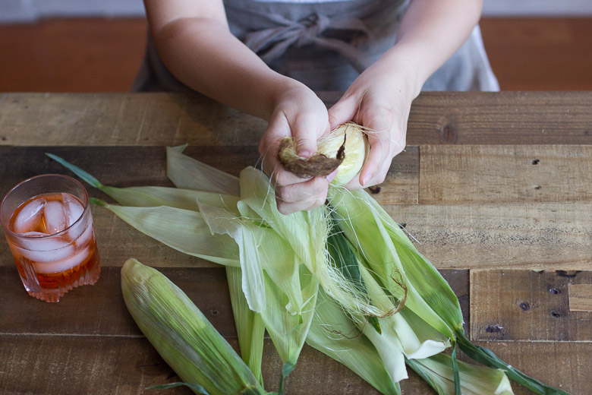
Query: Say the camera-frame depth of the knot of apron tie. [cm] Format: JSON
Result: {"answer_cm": 112.4}
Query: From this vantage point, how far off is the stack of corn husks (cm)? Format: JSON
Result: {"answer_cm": 82.7}
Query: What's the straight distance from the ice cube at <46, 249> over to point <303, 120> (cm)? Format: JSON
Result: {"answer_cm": 26.0}
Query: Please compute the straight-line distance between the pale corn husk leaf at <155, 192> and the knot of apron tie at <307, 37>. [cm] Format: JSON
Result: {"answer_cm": 31.6}
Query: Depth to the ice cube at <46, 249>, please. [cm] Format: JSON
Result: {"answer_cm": 82.1}
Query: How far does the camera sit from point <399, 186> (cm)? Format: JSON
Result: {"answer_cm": 93.7}
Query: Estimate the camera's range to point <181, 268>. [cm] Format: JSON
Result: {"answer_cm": 88.4}
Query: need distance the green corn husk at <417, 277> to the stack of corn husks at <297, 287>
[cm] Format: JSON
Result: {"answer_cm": 11.3}
